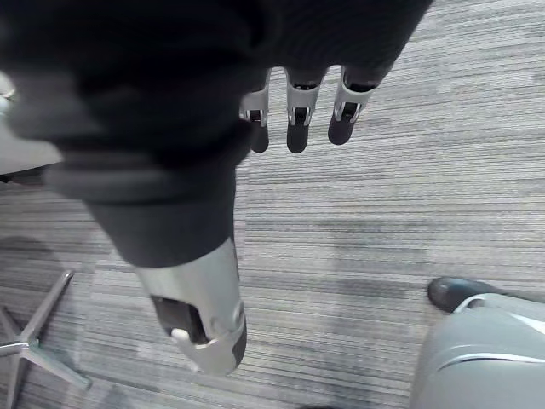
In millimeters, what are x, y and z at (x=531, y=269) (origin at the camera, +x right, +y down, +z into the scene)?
(464, 96, 439)

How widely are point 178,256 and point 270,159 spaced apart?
2.039 ft

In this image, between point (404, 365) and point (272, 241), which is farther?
point (272, 241)

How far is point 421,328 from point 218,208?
1.810ft

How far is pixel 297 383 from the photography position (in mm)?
519

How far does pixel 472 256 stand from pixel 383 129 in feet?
1.026

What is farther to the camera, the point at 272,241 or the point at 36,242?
the point at 36,242

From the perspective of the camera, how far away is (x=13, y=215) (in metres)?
1.047

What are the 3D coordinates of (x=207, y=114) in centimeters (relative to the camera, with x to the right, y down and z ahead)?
(-1.1, -1.9, 4.9)

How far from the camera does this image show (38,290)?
87.4cm

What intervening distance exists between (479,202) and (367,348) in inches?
13.87

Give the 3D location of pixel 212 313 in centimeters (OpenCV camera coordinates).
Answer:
(-1.6, 3.0, 7.9)

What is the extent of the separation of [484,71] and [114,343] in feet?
3.643

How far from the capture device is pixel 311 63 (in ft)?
0.174

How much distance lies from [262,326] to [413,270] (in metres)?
0.333

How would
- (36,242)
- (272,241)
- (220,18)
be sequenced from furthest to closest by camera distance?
(36,242), (272,241), (220,18)

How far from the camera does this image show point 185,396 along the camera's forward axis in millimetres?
595

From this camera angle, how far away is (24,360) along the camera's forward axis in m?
0.774

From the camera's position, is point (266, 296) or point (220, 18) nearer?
point (220, 18)

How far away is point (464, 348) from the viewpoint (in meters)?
0.194

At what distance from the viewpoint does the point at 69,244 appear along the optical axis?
2.873 ft

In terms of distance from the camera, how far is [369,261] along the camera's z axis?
0.530 metres

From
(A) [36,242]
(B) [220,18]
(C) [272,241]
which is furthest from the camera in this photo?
(A) [36,242]
